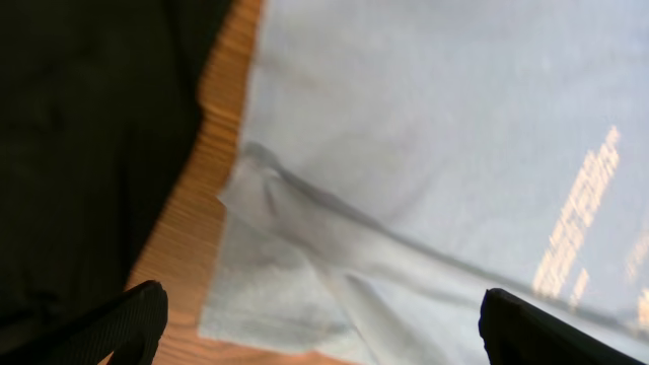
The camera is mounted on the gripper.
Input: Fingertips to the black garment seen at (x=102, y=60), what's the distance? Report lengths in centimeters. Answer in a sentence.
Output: From the end effector fingertips to the black garment seen at (x=102, y=60) it is 20.7 cm.
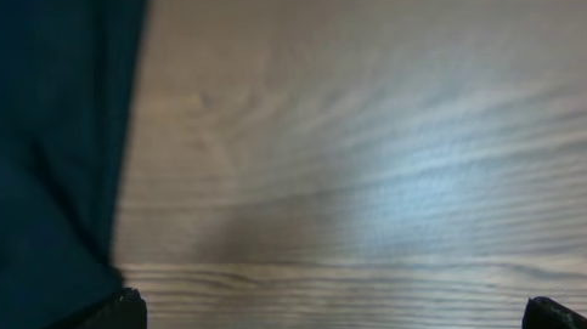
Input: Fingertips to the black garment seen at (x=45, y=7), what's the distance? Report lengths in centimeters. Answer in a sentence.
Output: From the end effector fingertips to the black garment seen at (x=45, y=7) it is 32.7 cm.
